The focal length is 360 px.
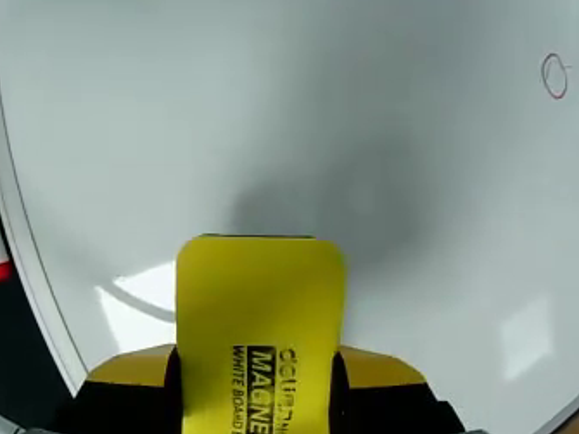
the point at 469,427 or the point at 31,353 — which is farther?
the point at 469,427

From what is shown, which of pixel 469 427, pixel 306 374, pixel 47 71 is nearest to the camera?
pixel 306 374

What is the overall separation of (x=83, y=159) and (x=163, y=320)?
89 millimetres

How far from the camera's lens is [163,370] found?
0.081m

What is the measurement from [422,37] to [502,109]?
0.065 meters

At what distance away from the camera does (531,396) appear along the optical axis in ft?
0.653

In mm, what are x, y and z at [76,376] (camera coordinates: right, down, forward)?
(-112, 89, 160)

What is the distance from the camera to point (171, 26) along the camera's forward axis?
0.160 meters

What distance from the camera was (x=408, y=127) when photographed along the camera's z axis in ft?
0.581

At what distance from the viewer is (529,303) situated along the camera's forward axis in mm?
193

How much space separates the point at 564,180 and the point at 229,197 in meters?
0.216

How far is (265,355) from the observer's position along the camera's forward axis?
0.092 meters

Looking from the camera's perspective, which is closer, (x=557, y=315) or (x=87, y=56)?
(x=87, y=56)

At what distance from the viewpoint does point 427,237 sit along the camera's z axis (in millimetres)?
180

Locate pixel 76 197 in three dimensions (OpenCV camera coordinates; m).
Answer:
(-0.104, -0.008, 0.158)

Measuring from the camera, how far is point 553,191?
192 mm

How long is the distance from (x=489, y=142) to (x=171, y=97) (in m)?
0.174

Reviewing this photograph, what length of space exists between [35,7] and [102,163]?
4.42 inches

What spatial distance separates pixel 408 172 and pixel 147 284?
0.140 meters

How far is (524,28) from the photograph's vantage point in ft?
0.612

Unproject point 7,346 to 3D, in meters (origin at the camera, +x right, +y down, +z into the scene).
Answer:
(-0.161, 0.080, 0.156)

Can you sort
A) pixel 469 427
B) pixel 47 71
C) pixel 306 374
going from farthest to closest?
pixel 469 427 → pixel 47 71 → pixel 306 374

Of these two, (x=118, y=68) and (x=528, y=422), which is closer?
(x=118, y=68)
